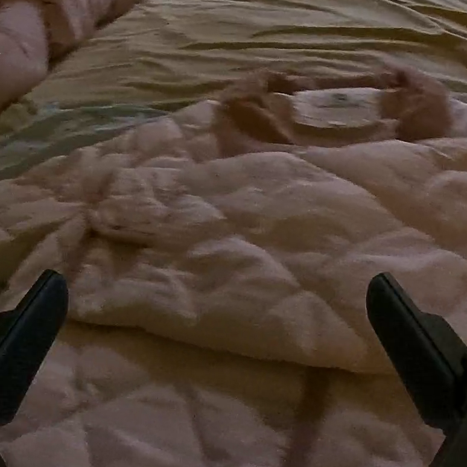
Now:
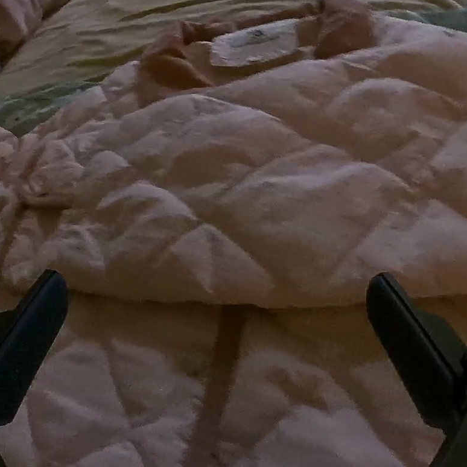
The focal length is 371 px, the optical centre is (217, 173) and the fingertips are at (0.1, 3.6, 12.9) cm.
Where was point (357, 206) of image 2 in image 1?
[440, 290]
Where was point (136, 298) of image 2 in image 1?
[218, 348]
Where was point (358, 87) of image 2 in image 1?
[444, 177]
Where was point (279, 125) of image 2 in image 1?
[375, 204]
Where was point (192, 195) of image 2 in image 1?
[293, 260]
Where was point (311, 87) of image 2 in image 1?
[404, 170]
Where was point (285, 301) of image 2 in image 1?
[375, 367]
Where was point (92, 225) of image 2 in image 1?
[180, 272]
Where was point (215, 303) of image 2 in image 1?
[308, 364]
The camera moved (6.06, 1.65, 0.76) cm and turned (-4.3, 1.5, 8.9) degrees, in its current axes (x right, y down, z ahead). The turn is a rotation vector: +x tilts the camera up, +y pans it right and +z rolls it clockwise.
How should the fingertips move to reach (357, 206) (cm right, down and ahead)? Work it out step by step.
Match in image 1: (440, 290)
Lens distortion: too large to triangulate
Estimated depth ≈ 17.3 cm
Right of the camera ≈ 6.9 cm
Down from the camera ≈ 1.6 cm
From the fingertips = (right, down, depth) - fingertips = (6.9, 1.6, 17.3) - (0.1, 3.6, 12.9) = (6.8, -2.0, 4.4) cm
Between the fingers? no
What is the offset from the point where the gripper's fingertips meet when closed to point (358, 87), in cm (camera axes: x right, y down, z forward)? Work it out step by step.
Match in image 1: (444, 177)
Lens distortion: too large to triangulate
Estimated depth ≈ 22.0 cm
Right of the camera ≈ 9.0 cm
Down from the camera ≈ -5.5 cm
From the fingertips = (right, down, depth) - fingertips = (9.0, -5.5, 22.0) - (0.1, 3.6, 12.9) = (8.9, -9.1, 9.1) cm
Between the fingers? no
